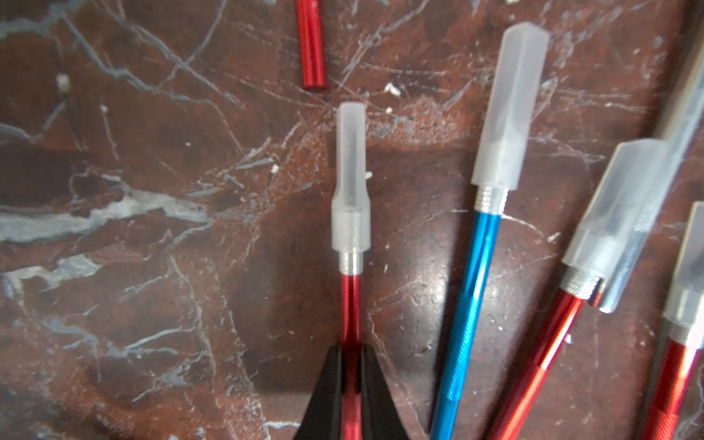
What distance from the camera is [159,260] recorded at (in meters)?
0.088

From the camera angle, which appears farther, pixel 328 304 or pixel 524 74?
pixel 328 304

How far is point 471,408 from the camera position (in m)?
0.102

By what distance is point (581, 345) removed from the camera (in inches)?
3.78

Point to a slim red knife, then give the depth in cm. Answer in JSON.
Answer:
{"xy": [350, 301], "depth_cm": 8.8}

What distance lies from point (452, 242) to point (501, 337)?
42mm

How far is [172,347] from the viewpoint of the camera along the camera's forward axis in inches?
3.77

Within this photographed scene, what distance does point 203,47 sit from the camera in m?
0.074

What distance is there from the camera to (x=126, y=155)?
0.265ft

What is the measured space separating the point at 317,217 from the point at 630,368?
136 mm

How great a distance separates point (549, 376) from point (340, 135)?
0.120 metres

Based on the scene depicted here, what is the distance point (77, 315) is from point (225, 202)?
0.073 meters

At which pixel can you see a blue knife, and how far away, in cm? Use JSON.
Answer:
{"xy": [472, 297], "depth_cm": 8.3}

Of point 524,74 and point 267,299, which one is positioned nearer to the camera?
point 524,74

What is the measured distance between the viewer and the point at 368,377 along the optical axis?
0.250 ft

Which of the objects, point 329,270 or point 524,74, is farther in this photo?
point 329,270

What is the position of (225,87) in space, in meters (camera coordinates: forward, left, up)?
(0.076, 0.039, 0.038)

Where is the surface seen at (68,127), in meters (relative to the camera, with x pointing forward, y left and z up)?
(0.079, 0.090, 0.027)

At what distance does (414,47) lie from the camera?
2.93 inches
